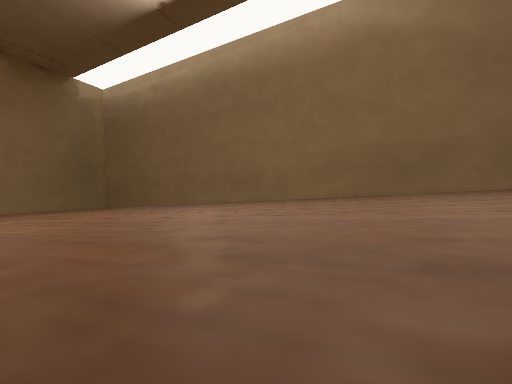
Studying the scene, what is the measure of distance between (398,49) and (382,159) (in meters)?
1.532

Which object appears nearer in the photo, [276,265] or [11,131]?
[276,265]

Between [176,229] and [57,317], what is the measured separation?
36.3 cm

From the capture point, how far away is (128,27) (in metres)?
4.032

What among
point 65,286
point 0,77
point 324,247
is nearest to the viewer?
point 65,286

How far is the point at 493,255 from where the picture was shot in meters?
0.186

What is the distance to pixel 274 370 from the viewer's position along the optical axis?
0.075 metres

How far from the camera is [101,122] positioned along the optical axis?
6.040m

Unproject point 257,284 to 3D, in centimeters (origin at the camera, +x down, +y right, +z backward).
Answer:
(5.7, 0.1, -15.0)

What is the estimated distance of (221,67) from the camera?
4.613 meters

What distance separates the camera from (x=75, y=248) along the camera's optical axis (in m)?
0.317

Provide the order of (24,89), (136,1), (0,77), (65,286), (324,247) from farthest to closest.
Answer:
(24,89), (0,77), (136,1), (324,247), (65,286)

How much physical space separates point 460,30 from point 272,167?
3.036 m

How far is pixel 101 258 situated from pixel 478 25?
4548 mm

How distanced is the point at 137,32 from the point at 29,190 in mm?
3621

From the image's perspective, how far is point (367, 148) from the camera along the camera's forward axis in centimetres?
353.7

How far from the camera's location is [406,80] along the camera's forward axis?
333.1cm

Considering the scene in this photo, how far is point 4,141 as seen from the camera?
4.402m

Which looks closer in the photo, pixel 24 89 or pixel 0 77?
pixel 0 77

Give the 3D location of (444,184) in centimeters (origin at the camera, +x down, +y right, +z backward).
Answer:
(-9.7, 245.0, -315.0)

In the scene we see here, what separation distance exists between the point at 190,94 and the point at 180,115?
0.472 meters

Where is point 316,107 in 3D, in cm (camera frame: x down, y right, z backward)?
(-134.3, 96.2, -385.1)

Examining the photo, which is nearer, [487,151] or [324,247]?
[324,247]
